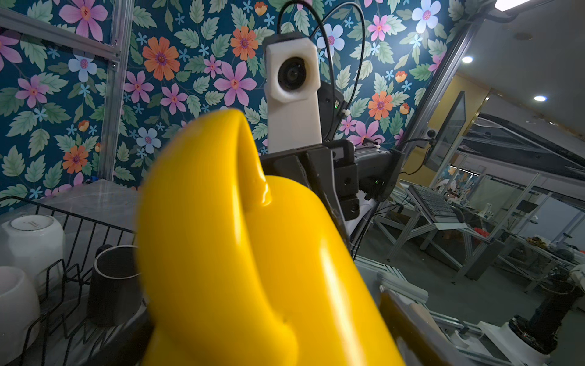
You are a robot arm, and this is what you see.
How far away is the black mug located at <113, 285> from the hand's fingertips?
The black mug located at <113, 285> is 360 millimeters away.
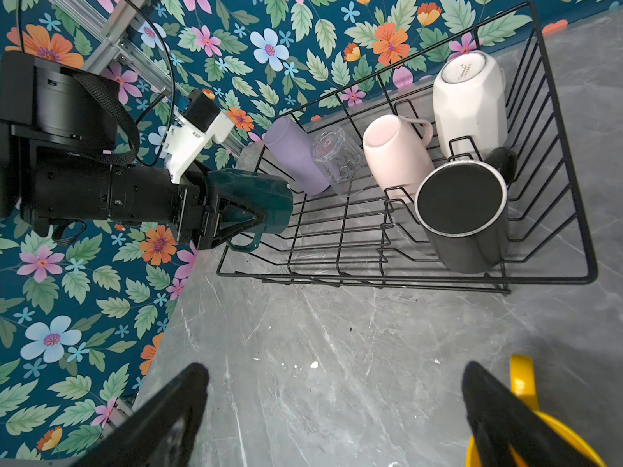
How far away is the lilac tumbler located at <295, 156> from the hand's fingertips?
The lilac tumbler located at <295, 156> is 400 millimeters away.
